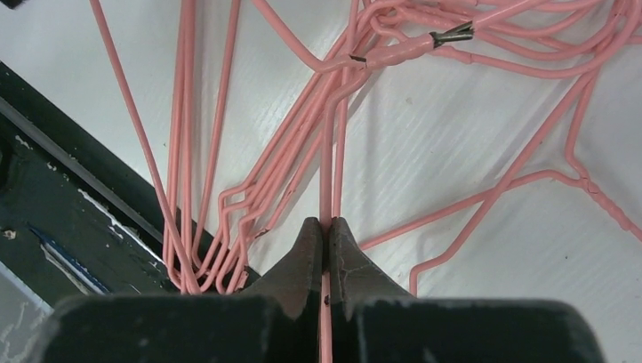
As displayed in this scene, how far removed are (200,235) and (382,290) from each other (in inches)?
8.56

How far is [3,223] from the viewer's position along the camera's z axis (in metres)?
0.326

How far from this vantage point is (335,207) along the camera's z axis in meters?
0.235

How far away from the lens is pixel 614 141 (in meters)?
0.183

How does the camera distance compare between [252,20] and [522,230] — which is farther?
[252,20]

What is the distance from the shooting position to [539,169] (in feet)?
0.644

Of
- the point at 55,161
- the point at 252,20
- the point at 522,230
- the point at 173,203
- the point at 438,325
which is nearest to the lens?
the point at 438,325

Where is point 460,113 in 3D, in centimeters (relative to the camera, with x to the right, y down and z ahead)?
(7.4, -3.6, 20.3)

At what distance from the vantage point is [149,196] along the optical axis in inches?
11.13

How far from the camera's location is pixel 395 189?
223 millimetres

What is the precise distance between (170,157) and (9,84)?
0.156m

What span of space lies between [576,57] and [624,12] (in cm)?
2.5

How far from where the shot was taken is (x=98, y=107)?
0.278 metres

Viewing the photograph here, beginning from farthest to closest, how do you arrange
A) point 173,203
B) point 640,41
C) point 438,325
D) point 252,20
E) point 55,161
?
point 55,161
point 173,203
point 252,20
point 640,41
point 438,325

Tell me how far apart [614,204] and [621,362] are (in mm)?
91

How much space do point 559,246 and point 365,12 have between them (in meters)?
0.160

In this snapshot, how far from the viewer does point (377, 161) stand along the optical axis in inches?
8.75

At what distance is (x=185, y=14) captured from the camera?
0.239 metres

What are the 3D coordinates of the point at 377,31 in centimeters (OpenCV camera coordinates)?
(2.9, -7.6, 19.4)

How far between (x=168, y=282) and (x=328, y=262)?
22.2 centimetres

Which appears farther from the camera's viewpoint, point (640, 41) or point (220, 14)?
point (220, 14)

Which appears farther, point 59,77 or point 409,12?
point 59,77

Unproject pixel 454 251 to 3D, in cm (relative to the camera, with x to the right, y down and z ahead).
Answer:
(7.7, 4.0, 22.0)
